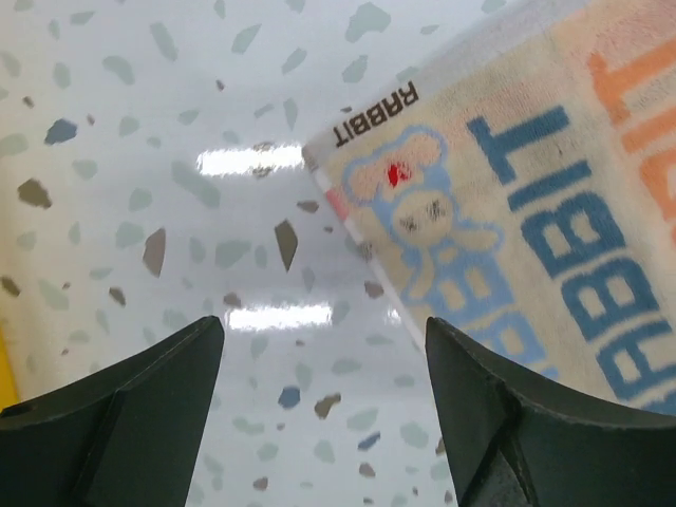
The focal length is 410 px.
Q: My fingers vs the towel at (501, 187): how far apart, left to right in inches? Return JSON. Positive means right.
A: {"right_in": 3.4}
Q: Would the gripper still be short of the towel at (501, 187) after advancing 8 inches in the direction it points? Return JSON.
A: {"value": false}
